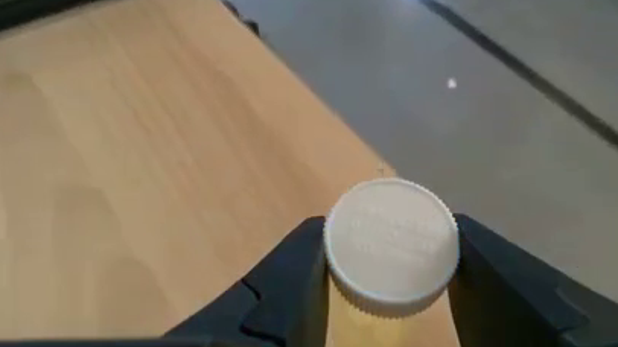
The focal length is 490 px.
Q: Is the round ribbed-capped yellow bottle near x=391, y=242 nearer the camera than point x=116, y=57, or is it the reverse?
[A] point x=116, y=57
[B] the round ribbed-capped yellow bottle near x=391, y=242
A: B
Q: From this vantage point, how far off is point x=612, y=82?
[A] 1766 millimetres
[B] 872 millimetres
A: A
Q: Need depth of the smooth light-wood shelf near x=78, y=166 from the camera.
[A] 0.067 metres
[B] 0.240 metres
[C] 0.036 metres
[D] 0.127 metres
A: B
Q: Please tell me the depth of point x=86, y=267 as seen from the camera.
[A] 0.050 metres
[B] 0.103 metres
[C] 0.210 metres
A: C
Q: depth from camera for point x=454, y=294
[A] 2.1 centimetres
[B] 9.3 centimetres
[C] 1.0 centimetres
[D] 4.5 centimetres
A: B
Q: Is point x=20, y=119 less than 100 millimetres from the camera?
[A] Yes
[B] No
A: B
